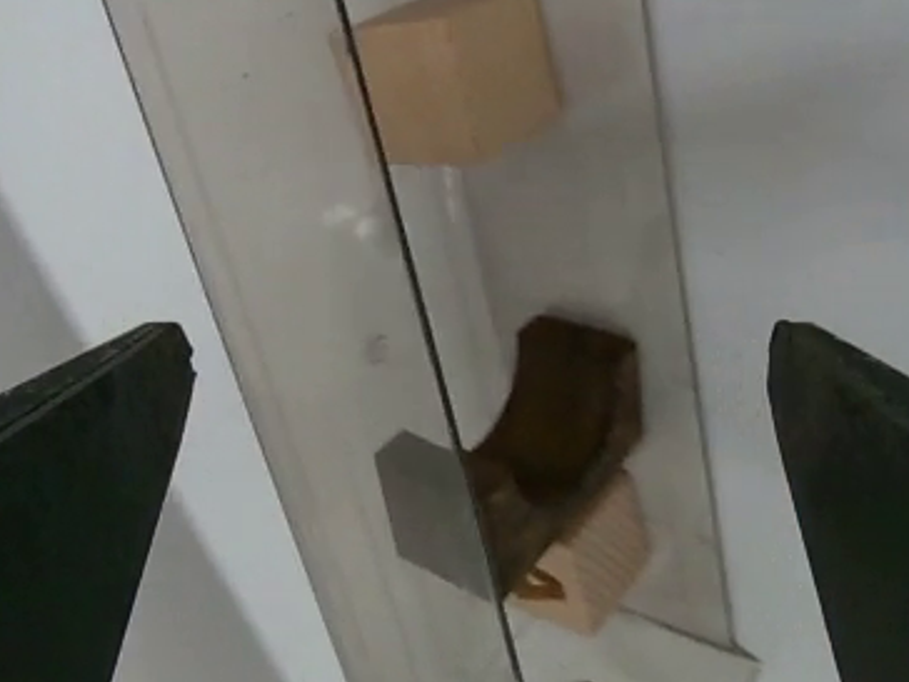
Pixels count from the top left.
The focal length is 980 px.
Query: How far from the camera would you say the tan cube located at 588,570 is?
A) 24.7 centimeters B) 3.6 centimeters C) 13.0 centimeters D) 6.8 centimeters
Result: A
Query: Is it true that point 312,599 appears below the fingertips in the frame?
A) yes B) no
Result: A
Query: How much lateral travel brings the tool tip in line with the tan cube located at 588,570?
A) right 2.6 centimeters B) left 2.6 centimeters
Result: A
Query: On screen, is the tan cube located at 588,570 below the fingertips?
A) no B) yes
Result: B
